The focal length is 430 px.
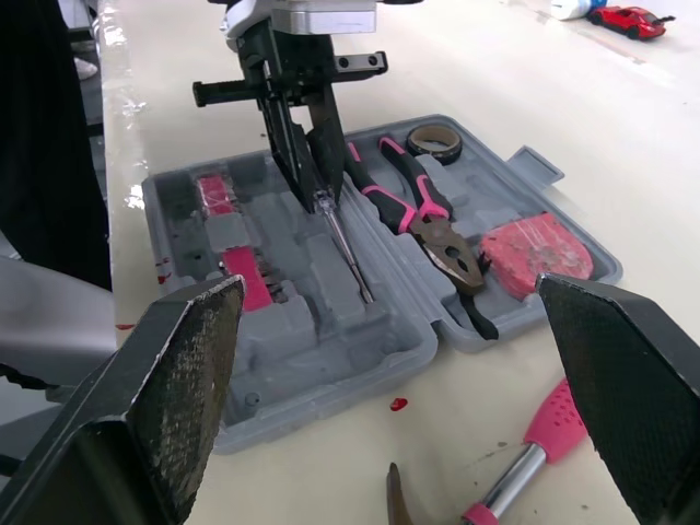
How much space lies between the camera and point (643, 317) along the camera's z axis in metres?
0.07

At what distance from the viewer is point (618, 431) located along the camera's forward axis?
72mm

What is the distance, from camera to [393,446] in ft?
0.62

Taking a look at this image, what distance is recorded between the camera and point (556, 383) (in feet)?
0.70

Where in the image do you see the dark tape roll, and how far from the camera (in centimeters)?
(438, 153), 32.2 centimeters

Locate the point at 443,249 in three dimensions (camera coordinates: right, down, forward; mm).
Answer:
(55, -8, 251)

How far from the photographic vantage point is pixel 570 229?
0.882 ft

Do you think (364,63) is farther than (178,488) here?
Yes

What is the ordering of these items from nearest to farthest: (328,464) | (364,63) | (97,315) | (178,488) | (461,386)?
(178,488) < (328,464) < (461,386) < (364,63) < (97,315)

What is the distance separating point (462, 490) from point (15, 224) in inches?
34.84

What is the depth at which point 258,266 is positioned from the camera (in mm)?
238

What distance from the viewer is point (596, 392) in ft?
0.26

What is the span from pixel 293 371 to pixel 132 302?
10.4cm

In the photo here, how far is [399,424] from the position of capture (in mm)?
195

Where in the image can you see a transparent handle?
(324, 201)

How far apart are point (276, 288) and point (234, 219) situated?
5.8 cm

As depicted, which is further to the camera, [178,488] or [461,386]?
[461,386]

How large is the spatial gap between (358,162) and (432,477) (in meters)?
0.21

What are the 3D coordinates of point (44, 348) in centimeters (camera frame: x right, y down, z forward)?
(-23.9, 6.6, 32.8)
